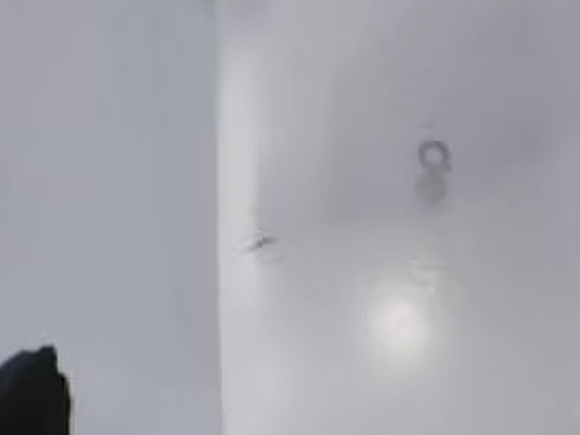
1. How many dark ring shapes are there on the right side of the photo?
There is one dark ring shape.
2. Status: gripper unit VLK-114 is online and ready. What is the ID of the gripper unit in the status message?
The gripper unit's ID is VLK-114.
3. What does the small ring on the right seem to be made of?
It seems to be made of metal, though the blur makes it hard to be certain.
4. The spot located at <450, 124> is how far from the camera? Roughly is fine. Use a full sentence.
Looking through the camera, the spot located at <450, 124> is about 138 millimetres away.
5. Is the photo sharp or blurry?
The photo looks blurry and lacks fine detail.
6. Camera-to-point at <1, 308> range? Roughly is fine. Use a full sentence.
The camera sees the point at <1, 308> at a depth of 206 millimetres.
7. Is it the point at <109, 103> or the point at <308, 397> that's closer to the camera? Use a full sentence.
Measured from the camera, the closer of the point at <109, 103> and the point at <308, 397> is the point at <308, 397>.
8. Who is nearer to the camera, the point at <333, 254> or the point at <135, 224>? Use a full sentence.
Comparing how far the point at <333, 254> and the point at <135, 224> are from the camera, the nearer is the point at <333, 254>.
